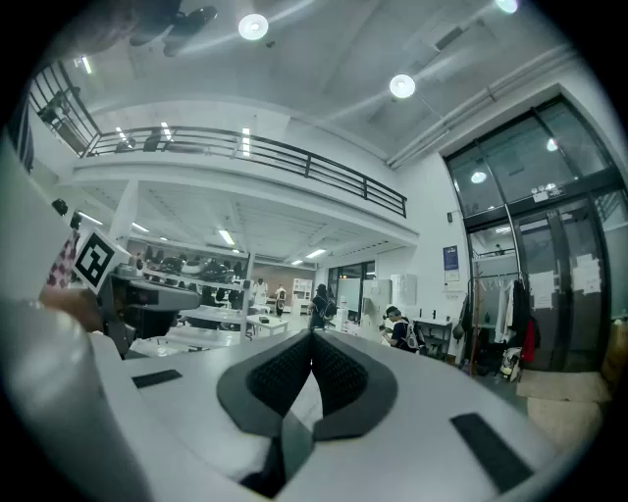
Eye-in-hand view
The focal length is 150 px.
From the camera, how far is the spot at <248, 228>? approximately 400cm
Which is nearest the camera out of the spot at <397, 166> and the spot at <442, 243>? the spot at <442, 243>
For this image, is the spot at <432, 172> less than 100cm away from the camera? nope
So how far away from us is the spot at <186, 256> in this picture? approximately 206cm
